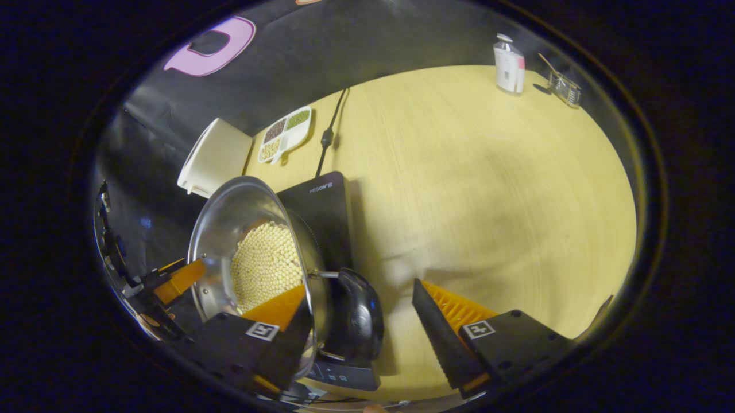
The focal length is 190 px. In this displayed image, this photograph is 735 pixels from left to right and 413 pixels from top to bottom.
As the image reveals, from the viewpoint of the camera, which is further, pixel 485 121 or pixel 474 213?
pixel 485 121

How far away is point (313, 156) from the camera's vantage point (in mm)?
323

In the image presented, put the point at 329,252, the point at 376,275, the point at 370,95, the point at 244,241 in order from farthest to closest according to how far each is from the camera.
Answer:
the point at 370,95 > the point at 244,241 > the point at 376,275 > the point at 329,252

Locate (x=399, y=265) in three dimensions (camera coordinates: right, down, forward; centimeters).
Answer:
(3.9, 7.3, 21.0)

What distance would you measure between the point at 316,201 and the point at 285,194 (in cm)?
5.9

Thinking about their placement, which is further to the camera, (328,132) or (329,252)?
(328,132)

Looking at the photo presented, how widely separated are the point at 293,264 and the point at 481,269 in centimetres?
22.1

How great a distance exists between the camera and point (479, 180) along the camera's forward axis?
0.205m

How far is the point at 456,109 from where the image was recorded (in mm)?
250

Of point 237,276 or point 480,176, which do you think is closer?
point 480,176

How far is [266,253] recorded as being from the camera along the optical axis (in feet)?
0.734

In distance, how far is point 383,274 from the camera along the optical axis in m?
0.213

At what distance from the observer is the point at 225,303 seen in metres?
0.206

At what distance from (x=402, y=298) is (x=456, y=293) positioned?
0.064m

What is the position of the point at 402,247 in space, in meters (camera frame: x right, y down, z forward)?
(0.042, 0.049, 0.216)

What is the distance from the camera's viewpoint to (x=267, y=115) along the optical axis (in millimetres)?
411

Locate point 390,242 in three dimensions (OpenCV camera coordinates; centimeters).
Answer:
(2.9, 4.3, 22.3)

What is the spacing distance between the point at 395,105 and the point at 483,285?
0.367 meters

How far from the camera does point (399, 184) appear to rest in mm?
244

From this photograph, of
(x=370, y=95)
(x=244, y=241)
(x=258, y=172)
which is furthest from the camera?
(x=258, y=172)

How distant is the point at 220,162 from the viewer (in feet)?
1.120

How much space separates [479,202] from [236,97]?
0.610 meters

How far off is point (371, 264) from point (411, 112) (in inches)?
11.51
